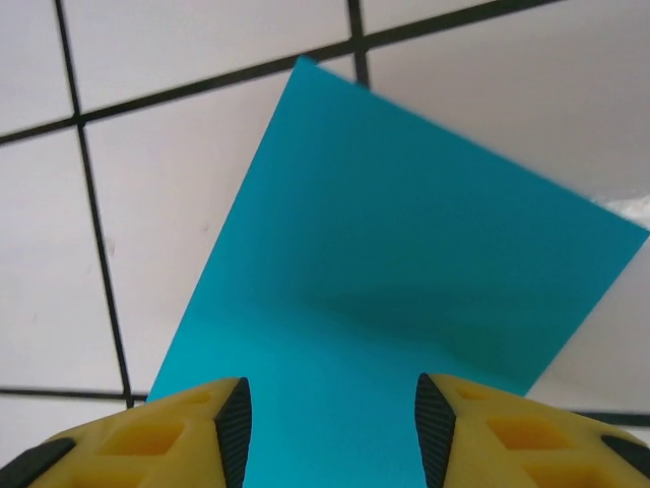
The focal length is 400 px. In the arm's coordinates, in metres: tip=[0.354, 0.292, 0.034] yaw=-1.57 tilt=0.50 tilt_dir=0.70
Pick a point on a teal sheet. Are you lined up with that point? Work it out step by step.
Teal sheet: at (387, 251)
Going straight down, the gripper lands at: (360, 361)
Error right in the picture ≈ 0.009 m
Error up in the picture ≈ 0.032 m
Picture right, in the arm's axes = (cos(yaw), sin(yaw)) = (cos(-1.57), sin(-1.57)) = (0.001, -1.000)
Picture up, in the arm's axes = (-sin(yaw), cos(yaw)) = (1.000, 0.001)
Move = error right · picture right + error up · picture up = 0.009 · (0.001, -1.000) + 0.032 · (1.000, 0.001) = (0.032, -0.009) m
Target = tip + move = (0.354, 0.292) + (0.032, -0.009) = (0.386, 0.283) m
Length of the move = √(0.032² + (-0.009)²) = 0.033 m
Lined up (within 0.02 m)? 0.033 ≥ 0.02, so no
